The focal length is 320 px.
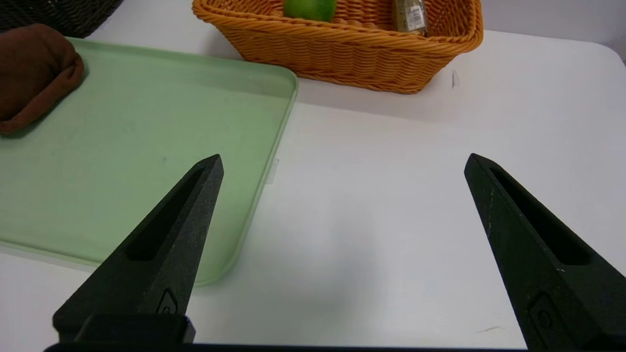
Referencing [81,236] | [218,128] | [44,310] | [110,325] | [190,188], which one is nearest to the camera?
[110,325]

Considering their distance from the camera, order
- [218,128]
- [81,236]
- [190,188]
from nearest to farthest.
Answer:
[190,188]
[81,236]
[218,128]

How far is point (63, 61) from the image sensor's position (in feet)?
1.190

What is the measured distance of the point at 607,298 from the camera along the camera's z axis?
0.227 feet

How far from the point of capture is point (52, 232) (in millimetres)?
269

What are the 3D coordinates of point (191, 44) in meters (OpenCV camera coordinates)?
(-0.171, -0.189, 0.440)

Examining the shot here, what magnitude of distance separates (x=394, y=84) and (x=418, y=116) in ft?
0.151

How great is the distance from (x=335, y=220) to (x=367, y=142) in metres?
0.101

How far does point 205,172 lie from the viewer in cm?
11.2

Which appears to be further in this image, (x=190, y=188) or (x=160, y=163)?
(x=160, y=163)

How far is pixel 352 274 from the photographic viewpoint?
253 mm

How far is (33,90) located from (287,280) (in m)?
0.345

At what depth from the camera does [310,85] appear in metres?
0.390

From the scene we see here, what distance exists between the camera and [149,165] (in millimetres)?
312

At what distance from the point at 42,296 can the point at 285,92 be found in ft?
0.957

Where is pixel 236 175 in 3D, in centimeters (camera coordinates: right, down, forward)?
(-7.6, -0.5, 30.8)

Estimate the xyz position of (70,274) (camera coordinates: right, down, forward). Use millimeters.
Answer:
(-193, 74, 249)

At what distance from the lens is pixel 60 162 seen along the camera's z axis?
0.313 meters

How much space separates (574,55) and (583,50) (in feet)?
0.069

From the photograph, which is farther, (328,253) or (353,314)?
(328,253)

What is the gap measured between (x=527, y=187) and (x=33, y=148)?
19.54 inches

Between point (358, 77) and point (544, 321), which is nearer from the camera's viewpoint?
point (544, 321)

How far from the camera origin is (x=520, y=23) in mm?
449
